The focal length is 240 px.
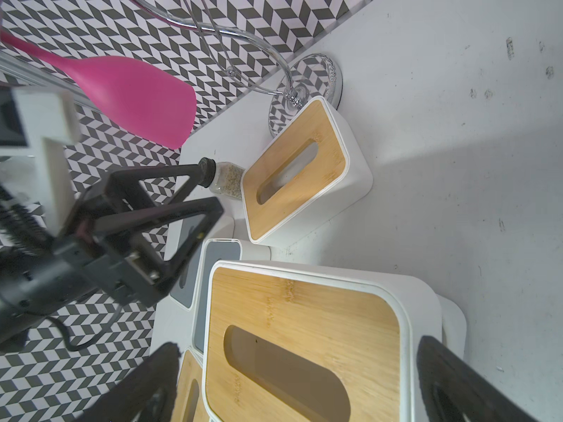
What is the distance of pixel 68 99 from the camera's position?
0.153m

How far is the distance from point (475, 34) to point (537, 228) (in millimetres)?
195

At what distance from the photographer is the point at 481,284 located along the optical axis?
0.206 m

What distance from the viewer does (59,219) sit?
0.162 m

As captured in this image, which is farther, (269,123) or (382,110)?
(269,123)

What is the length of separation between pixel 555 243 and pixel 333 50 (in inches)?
14.19

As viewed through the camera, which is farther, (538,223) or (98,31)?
(98,31)

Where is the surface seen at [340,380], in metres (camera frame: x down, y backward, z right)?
(0.087, -0.129, 0.033)

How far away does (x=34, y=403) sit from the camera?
1.737ft

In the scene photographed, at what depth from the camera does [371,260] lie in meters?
0.273

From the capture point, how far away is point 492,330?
19.5 cm

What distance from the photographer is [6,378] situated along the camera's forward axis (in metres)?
0.504

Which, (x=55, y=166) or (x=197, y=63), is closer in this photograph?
(x=55, y=166)

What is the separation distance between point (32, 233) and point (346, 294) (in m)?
0.210

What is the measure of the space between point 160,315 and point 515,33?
0.802 meters

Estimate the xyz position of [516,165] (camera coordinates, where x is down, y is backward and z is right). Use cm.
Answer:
(-3.7, -20.8, 20.3)

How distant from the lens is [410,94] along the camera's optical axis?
287 millimetres
